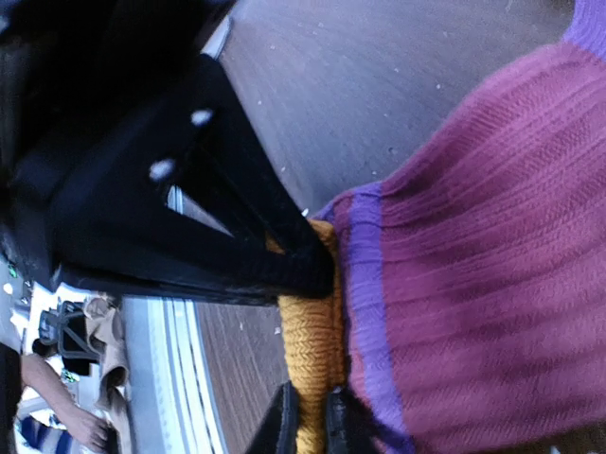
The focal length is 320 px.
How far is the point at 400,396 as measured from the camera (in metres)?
0.076

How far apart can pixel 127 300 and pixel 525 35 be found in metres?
0.571

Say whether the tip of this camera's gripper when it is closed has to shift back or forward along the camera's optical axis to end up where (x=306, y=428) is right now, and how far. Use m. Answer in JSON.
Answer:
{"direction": "back", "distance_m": 0.026}

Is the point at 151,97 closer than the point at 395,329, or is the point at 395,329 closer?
the point at 151,97

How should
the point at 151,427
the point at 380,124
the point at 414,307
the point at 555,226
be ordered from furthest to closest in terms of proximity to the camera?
the point at 151,427
the point at 380,124
the point at 414,307
the point at 555,226

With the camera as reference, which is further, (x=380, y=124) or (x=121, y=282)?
(x=380, y=124)

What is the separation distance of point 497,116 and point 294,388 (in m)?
0.092

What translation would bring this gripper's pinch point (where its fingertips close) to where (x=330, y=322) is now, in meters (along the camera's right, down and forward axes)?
(0.005, -0.025, 0.003)

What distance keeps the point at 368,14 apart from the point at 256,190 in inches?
3.76

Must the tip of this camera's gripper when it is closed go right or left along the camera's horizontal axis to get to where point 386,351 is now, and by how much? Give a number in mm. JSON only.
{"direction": "right", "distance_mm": 20}

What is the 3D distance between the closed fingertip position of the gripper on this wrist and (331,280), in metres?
0.038

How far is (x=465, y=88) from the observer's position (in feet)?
0.259

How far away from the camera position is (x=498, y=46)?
70 mm

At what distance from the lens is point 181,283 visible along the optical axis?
7.6 centimetres

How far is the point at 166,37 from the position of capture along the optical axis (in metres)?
0.061

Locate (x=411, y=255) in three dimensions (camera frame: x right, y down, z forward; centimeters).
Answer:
(2.8, 0.8, 8.4)

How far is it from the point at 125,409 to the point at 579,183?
1.815 feet

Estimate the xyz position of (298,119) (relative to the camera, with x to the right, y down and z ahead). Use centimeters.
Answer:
(-0.4, -4.9, 14.5)

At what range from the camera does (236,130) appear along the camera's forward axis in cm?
8.6

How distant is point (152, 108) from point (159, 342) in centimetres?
26.5

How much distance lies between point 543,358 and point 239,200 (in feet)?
0.307

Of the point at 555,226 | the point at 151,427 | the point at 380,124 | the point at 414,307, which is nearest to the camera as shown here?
the point at 555,226

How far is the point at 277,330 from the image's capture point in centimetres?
12.8

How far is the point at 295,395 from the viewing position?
0.266ft

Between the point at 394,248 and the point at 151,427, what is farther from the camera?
the point at 151,427

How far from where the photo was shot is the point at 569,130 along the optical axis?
0.054 meters

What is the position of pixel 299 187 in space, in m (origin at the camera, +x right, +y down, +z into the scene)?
(-0.003, -0.016, 0.134)
